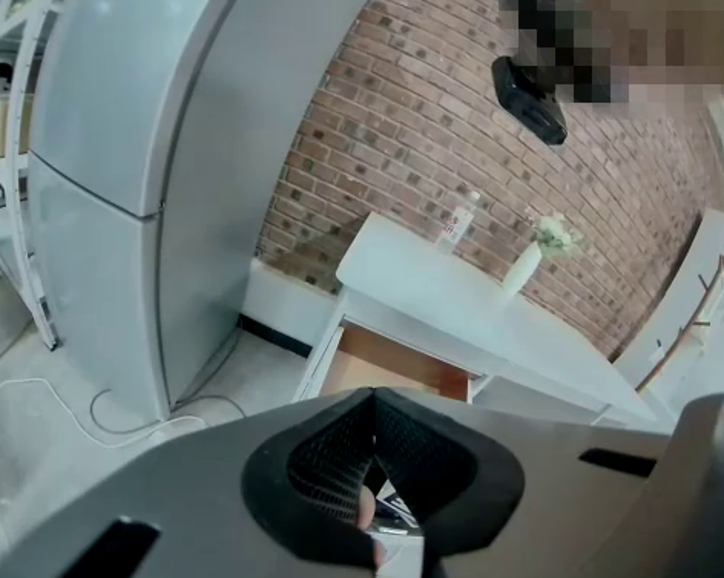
Tell me the distance from the viewpoint to point (229, 154).
1) 1483 mm
2) 759 mm
3) 388 mm
4) 199 mm
Answer:
3
What's the length of the vector from point (322, 98) to point (528, 333)?
1) 570 mm
2) 913 mm
3) 1465 mm
Answer:
2
How far off is point (520, 226) from point (229, 154)?
1) 2044 mm
2) 950 mm
3) 4396 mm
Answer:
2
Point (373, 311) and point (181, 91): distance?
1) 411 mm
2) 189 mm
Answer:
1
